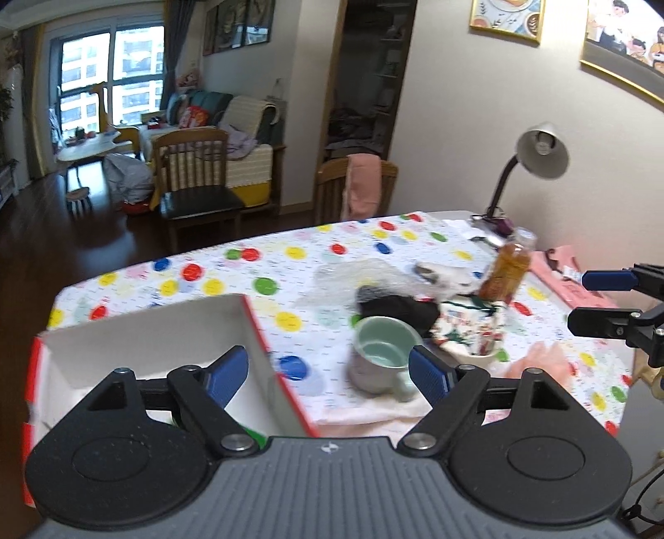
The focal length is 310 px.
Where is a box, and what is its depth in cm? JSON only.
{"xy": [150, 341], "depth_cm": 32.9}
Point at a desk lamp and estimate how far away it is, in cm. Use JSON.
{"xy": [543, 154], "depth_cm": 58.5}
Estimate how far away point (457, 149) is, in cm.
106.0
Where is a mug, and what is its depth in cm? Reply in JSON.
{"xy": [384, 341], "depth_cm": 41.5}
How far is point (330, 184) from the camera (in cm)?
120.2
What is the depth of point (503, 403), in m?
0.083
